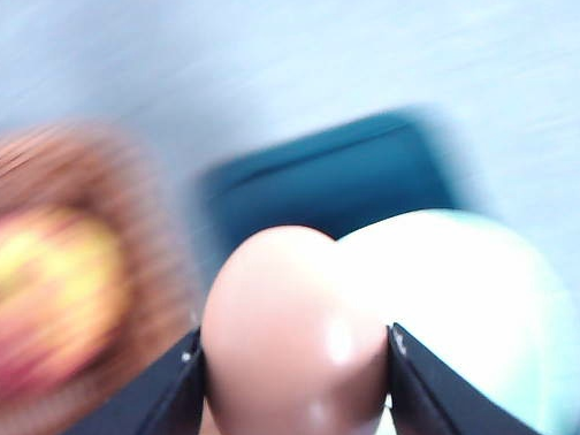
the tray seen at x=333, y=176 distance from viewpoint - 13 inches
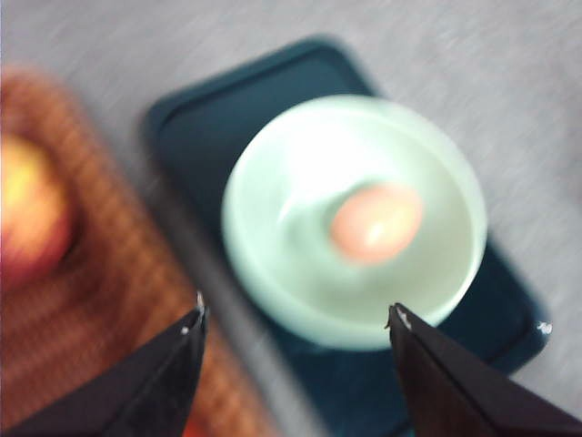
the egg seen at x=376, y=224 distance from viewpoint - 10 inches
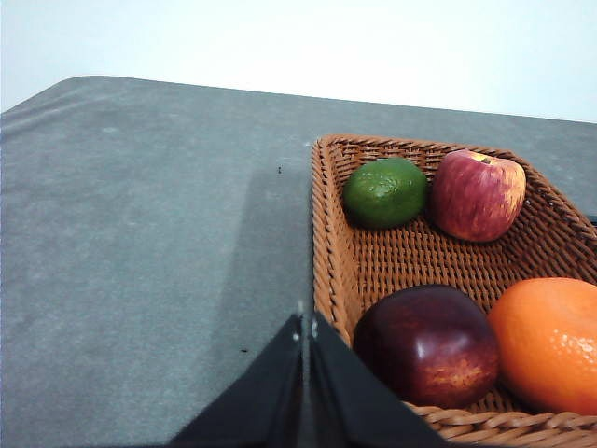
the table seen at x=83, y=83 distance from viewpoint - 26 inches
